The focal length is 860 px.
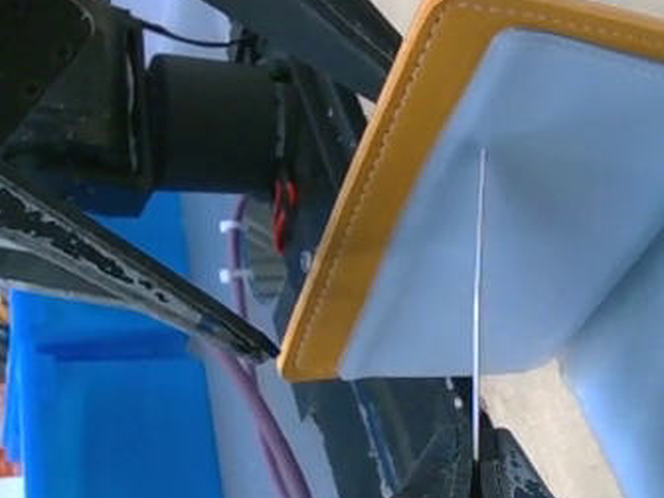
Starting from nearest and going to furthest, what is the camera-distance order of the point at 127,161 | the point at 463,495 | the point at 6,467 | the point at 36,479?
the point at 463,495 → the point at 127,161 → the point at 36,479 → the point at 6,467

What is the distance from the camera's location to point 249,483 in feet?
1.687

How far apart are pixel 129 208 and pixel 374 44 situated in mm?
275

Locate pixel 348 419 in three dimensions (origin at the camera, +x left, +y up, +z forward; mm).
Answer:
(-8, -72, 364)

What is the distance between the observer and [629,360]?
0.644 feet

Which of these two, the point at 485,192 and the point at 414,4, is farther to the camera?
the point at 414,4

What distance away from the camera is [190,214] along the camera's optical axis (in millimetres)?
634

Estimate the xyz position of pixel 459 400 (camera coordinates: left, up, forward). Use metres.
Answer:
(-0.044, -0.052, 0.289)

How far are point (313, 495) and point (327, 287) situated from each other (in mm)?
253

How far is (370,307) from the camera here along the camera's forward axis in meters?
0.181

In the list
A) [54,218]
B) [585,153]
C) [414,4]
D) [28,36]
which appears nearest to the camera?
[54,218]

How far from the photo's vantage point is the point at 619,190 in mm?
169

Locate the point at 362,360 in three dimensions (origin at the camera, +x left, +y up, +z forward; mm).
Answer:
(-7, -25, 193)

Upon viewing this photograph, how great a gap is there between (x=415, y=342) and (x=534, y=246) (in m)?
0.035

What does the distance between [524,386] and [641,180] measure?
10.4 centimetres

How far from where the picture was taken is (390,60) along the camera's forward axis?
151 mm

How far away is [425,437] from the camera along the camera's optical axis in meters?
0.309

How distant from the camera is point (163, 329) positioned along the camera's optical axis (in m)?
0.599

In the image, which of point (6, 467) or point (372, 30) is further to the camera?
point (6, 467)

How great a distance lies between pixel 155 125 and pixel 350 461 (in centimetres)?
16.6

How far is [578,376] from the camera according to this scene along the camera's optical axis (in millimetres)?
212

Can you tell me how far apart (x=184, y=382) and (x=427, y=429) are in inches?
12.19

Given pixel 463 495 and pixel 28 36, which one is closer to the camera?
pixel 463 495
